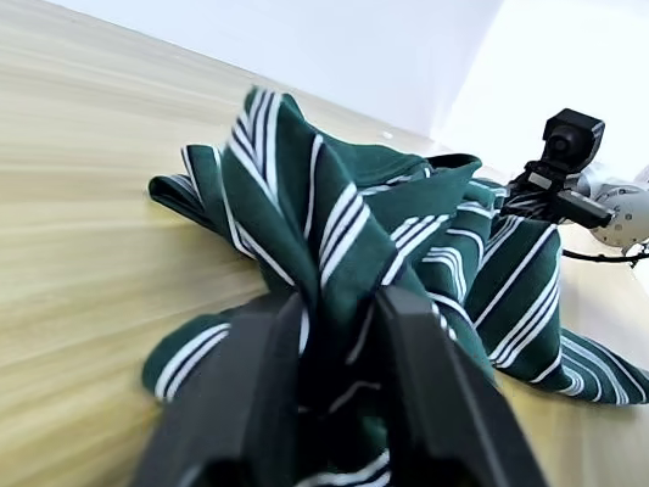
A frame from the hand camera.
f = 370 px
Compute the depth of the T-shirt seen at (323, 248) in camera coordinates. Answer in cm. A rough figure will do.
about 10 cm

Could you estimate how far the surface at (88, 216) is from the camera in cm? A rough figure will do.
about 16 cm

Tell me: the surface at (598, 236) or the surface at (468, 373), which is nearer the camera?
the surface at (468, 373)

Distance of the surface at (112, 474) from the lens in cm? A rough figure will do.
about 8 cm

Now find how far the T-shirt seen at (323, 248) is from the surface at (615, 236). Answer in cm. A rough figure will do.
about 41 cm

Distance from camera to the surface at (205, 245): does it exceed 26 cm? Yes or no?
no

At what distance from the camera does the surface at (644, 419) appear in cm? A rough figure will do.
about 21 cm

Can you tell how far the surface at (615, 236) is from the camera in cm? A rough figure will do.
about 39 cm

